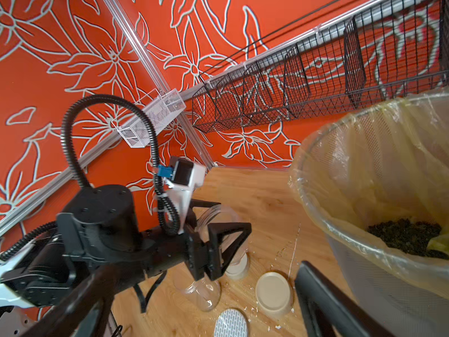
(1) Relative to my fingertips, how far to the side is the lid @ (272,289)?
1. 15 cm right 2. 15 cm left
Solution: 1. 15 cm right
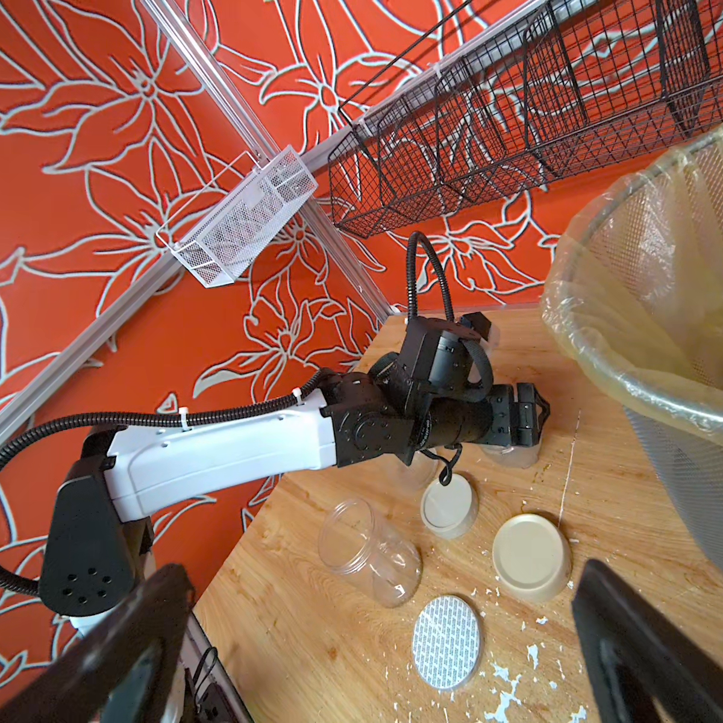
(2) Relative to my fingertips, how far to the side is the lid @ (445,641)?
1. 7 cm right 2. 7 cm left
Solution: 1. 7 cm right
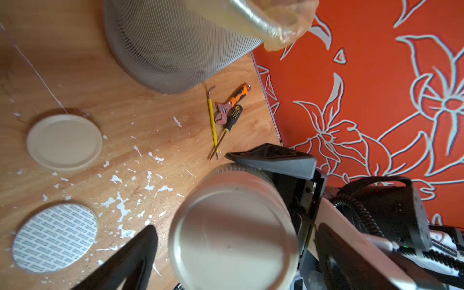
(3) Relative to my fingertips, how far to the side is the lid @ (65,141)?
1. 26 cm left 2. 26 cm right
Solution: 1. 26 cm left
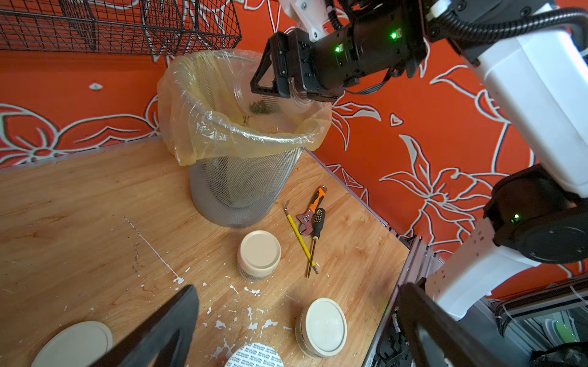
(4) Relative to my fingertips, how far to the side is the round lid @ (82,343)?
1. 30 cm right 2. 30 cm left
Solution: 2. 30 cm left
